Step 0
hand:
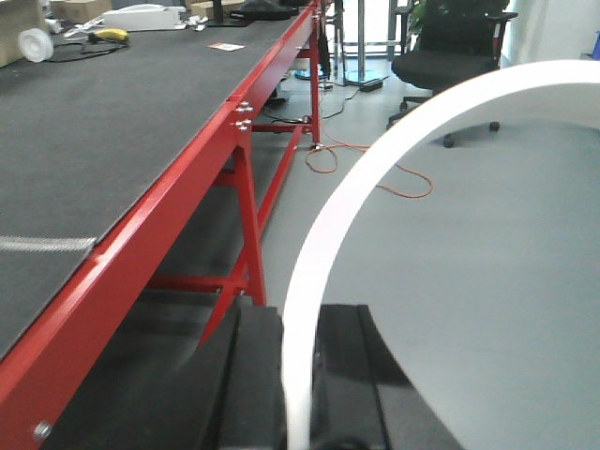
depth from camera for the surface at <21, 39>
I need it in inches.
about 62.7 inches
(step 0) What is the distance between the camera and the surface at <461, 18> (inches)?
about 106.9 inches
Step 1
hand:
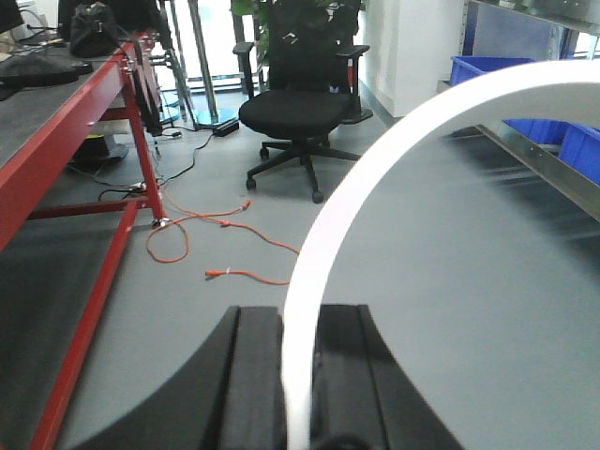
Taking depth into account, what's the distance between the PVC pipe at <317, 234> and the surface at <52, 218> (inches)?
about 94.7 inches
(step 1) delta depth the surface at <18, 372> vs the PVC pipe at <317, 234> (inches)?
about 52.6 inches
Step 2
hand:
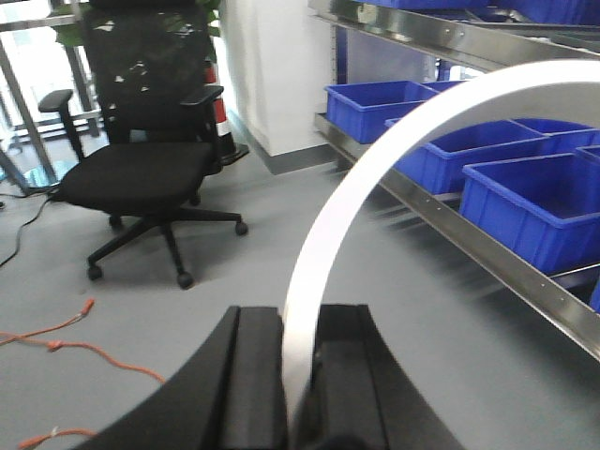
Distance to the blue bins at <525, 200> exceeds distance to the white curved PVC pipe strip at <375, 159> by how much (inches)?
about 43.0 inches
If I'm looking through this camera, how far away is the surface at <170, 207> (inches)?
about 61.4 inches
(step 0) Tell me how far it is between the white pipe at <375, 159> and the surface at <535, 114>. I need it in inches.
about 2.0 inches
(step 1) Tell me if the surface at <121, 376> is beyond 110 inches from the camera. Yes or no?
no
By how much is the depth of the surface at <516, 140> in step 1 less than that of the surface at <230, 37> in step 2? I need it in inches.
24.7 inches
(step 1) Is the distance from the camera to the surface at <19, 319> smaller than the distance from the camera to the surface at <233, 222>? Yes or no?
yes
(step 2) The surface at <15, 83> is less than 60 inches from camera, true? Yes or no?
no
